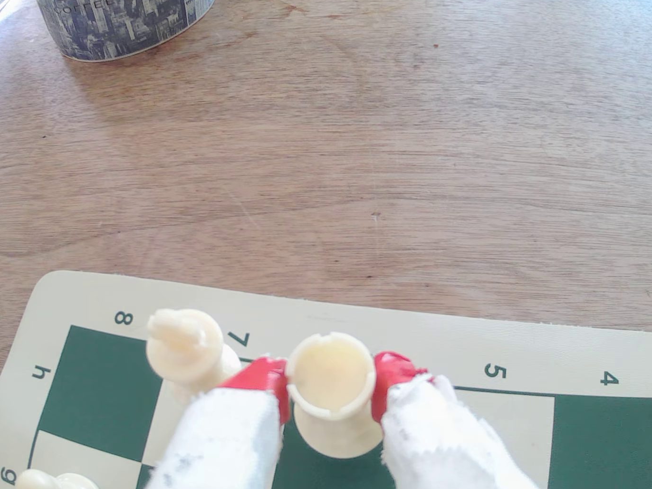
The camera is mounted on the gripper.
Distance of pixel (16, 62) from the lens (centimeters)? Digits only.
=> 26.2
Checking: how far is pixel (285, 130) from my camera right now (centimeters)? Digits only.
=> 21.4
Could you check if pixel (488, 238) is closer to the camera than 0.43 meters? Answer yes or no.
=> Yes
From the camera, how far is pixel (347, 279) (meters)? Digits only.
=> 0.178
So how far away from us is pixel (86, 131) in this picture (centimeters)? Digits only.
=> 22.4
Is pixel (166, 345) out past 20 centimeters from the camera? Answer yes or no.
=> No
